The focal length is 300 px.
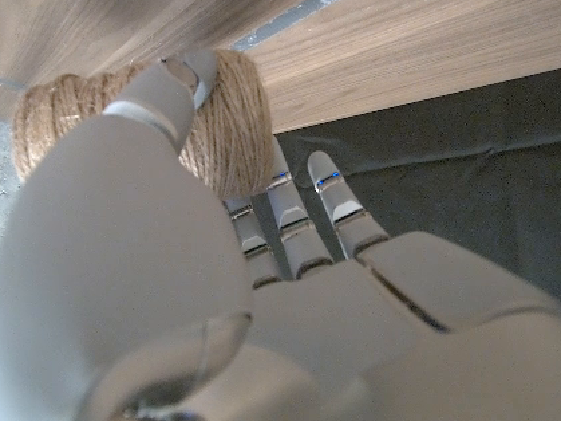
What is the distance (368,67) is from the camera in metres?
0.374

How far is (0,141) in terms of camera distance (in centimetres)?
52.4

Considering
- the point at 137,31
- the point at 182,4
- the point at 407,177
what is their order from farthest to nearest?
1. the point at 407,177
2. the point at 137,31
3. the point at 182,4

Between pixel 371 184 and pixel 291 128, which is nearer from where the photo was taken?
pixel 371 184

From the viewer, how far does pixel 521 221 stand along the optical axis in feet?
1.288

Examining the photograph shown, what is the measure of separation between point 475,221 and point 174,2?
0.411 m

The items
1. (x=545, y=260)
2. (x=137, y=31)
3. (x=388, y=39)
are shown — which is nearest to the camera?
(x=137, y=31)

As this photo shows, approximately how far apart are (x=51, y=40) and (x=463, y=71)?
471mm

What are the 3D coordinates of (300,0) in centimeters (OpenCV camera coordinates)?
(1.5, -16.5, 26.3)

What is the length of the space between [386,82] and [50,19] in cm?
38.9

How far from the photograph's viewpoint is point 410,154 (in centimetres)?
46.9

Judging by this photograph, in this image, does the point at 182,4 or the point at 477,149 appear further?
the point at 477,149

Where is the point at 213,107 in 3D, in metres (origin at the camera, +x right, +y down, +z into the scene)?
(-0.027, -0.037, 0.116)

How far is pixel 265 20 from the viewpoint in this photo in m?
0.284

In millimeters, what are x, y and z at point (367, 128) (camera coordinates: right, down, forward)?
(133, -121, 511)

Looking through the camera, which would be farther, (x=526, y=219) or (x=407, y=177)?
(x=407, y=177)

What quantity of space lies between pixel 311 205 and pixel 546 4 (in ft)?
1.162

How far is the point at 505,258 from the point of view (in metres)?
0.398

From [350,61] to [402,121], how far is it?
158 millimetres

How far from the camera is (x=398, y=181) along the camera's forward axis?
0.477 meters

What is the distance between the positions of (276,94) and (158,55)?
173mm

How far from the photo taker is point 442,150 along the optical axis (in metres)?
0.445

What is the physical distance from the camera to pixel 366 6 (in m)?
0.276
